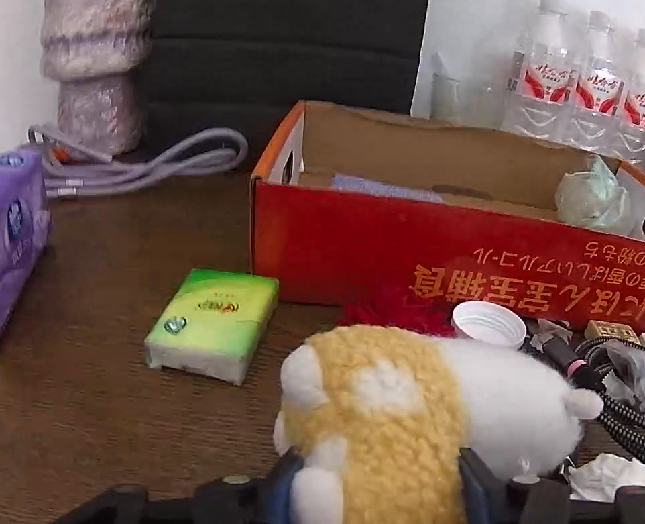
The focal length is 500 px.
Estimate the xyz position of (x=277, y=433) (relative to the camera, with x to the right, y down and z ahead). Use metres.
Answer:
(-0.014, 0.052, 0.147)

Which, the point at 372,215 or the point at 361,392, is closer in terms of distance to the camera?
the point at 361,392

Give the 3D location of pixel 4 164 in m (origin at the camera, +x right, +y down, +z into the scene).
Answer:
(-0.199, -0.067, 0.265)

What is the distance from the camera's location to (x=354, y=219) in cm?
25.0

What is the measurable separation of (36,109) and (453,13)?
1.712 feet

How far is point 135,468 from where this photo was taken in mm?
173

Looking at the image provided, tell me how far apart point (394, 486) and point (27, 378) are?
18.8cm

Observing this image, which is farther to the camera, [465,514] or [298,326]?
[298,326]

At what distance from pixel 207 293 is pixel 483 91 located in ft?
1.336

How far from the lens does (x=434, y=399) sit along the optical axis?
0.134 meters

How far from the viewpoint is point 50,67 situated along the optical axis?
43.6 centimetres

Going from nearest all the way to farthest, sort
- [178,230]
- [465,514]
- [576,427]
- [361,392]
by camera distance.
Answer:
[465,514]
[361,392]
[576,427]
[178,230]

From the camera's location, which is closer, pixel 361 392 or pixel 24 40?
pixel 361 392

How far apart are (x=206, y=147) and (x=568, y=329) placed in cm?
34.2

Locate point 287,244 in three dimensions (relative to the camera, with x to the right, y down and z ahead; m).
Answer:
(-0.018, -0.009, 0.258)

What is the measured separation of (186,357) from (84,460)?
0.215ft

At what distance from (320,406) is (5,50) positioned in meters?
0.666

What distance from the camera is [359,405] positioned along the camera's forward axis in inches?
5.15

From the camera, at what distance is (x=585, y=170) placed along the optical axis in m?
0.441

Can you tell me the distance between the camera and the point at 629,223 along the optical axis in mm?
389

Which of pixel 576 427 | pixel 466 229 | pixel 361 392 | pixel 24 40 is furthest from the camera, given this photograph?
pixel 24 40

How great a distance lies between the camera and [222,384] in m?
0.218

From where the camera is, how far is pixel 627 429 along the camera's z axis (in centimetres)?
18.4
